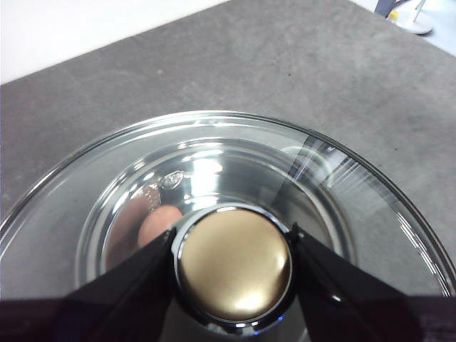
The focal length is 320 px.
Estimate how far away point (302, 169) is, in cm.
20.3
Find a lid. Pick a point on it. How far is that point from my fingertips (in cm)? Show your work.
Where the fingertips would meet: pixel (233, 236), depth ≈ 13.3 cm
Lid: pixel (68, 206), depth ≈ 17.9 cm
Forward = object depth - fingertip depth = 17.9 - 13.3 = 4.6 cm
Right of the fingertips ≈ -9.0 cm
Down from the fingertips ≈ -0.8 cm
Total distance = √(forward² + right² + down²) = √(4.6² + (-9.0)² + (-0.8)²) = 10.1 cm
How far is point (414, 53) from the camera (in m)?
0.73
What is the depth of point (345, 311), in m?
0.08
